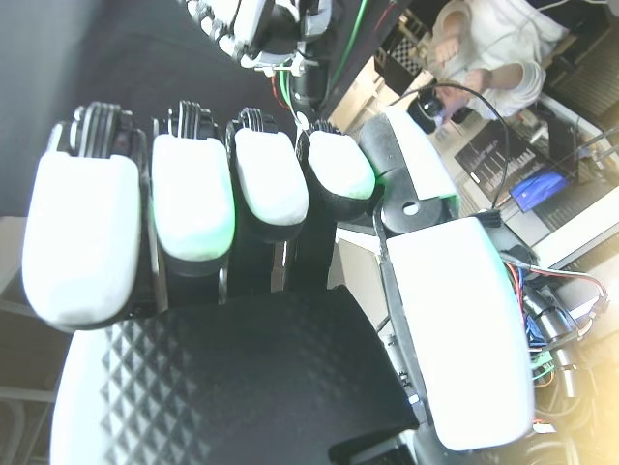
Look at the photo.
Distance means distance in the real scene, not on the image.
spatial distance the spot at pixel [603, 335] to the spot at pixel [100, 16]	31.7in
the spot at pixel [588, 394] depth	9.9in
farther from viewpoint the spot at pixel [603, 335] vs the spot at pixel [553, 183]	the spot at pixel [553, 183]
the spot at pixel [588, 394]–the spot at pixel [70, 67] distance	31.6in
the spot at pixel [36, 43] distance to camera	17.3in
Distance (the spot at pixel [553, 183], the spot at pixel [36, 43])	75.9in
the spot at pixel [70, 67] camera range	19.2in
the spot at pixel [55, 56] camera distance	18.2in
